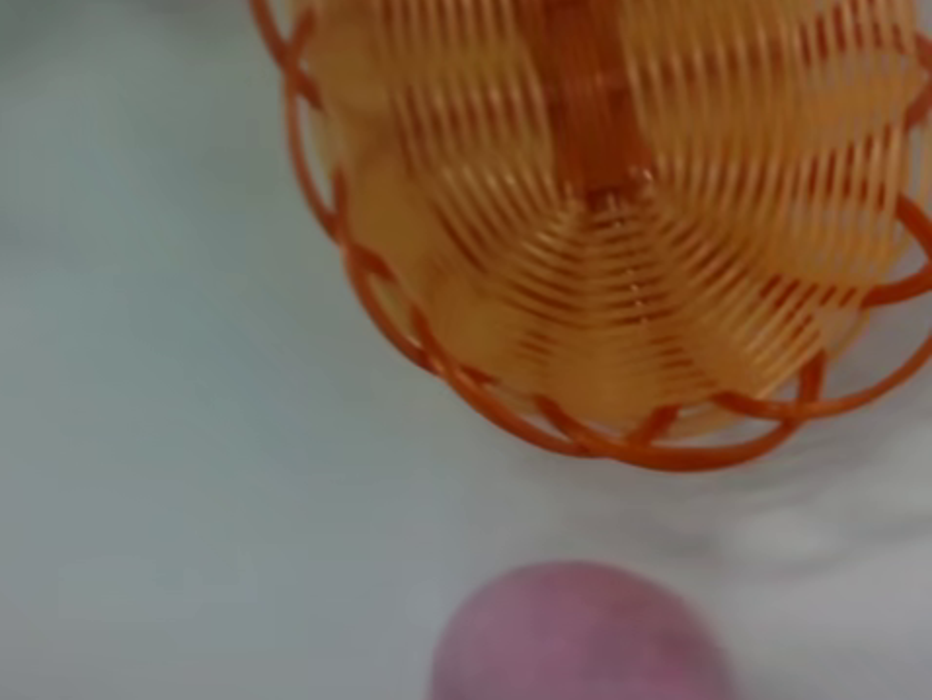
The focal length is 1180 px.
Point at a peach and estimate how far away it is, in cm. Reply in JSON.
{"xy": [583, 640], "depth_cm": 20.8}
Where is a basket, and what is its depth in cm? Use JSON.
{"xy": [599, 106], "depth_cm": 23.1}
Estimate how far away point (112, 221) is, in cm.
24.1
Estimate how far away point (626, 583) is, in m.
0.218
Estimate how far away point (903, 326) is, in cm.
22.7
